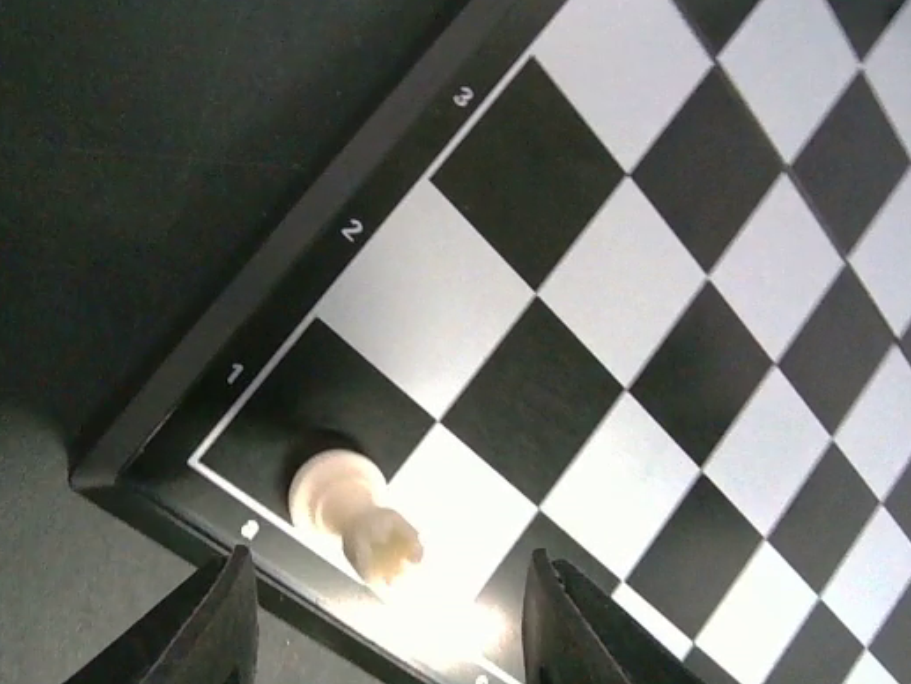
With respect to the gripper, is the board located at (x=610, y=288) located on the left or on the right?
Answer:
Right
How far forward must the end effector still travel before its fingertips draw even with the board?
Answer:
0.06 m
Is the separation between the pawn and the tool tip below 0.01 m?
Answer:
No
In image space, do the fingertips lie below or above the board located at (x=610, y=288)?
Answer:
Below
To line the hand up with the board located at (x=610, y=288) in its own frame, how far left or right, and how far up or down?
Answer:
0.04 m to the right, 0.02 m up
